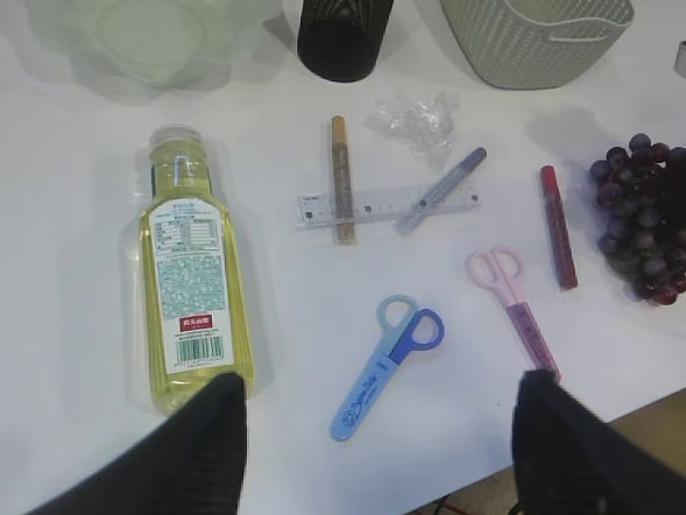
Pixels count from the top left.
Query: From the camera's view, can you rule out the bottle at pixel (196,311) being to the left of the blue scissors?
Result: no
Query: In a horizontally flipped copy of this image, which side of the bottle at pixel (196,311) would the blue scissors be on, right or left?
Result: left
